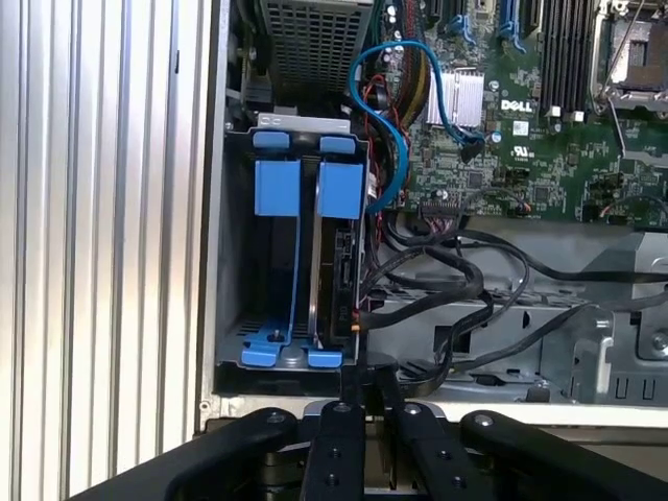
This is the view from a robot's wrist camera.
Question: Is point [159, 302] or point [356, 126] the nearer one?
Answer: point [356, 126]

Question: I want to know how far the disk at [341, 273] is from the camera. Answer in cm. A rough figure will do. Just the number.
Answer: 21

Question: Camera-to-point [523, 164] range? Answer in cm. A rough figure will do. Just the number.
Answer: 35

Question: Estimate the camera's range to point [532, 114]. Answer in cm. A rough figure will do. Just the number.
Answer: 34

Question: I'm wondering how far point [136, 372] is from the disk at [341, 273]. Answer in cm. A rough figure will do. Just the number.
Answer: 23

